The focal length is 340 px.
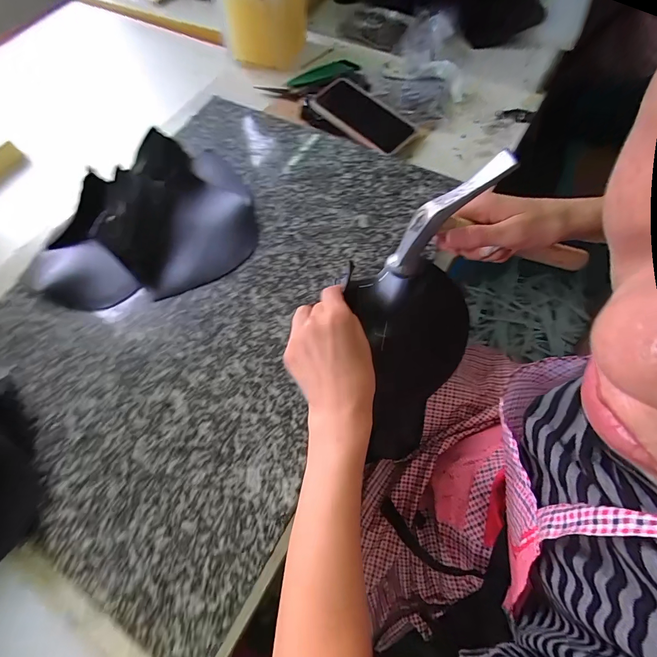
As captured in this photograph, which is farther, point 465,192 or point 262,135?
point 262,135

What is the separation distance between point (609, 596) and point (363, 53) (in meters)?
0.814

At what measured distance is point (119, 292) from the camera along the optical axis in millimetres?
413

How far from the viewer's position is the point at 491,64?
26.28 inches

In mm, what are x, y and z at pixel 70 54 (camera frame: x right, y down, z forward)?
(-664, -706, 882)

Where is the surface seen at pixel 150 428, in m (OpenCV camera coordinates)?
(-0.184, 0.103, 0.354)

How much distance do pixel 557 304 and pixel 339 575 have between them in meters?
1.070

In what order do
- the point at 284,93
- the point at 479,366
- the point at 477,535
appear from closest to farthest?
the point at 477,535, the point at 479,366, the point at 284,93

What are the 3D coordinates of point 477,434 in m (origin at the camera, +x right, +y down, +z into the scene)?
(0.190, 0.134, 0.436)

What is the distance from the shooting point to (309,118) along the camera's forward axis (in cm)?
54.6

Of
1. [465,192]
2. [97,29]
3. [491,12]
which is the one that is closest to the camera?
[465,192]

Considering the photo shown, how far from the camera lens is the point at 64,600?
0.300m

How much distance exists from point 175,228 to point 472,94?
53.3cm

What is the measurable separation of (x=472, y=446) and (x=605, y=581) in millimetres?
246

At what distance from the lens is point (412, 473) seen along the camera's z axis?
43.4 centimetres

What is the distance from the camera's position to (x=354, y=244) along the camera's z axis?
0.436 meters

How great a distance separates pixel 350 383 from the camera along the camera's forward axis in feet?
0.938

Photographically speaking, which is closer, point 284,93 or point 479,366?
point 479,366

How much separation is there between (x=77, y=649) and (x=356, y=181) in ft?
1.881

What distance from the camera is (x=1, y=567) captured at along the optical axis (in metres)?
0.306

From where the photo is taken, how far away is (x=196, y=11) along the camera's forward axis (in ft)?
2.708

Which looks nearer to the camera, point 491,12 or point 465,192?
point 465,192

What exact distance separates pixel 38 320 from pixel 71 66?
87.9 centimetres
